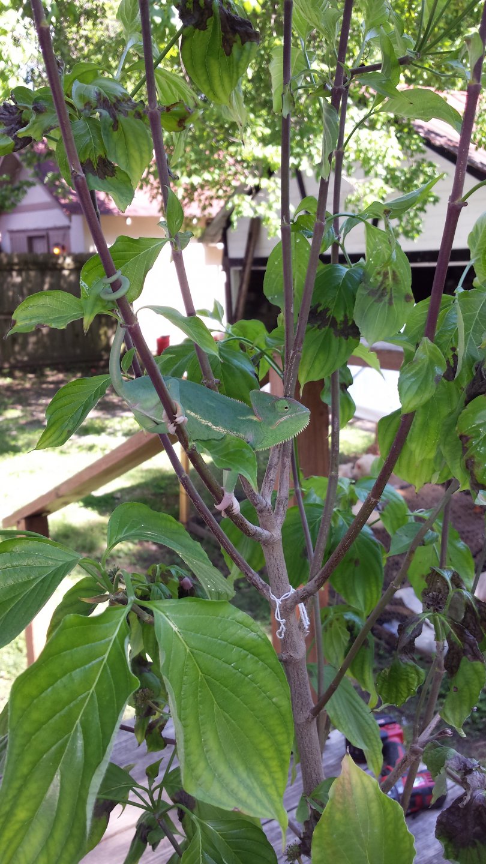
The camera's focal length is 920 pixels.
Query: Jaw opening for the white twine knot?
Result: Maybe 1.2 inches.
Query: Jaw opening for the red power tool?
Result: Maybe 2.8 inches.
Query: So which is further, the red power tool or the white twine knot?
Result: Probably the red power tool.
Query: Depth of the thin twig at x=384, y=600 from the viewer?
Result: Depth: 33.5 inches.
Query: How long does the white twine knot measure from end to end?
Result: close to 2.1 inches
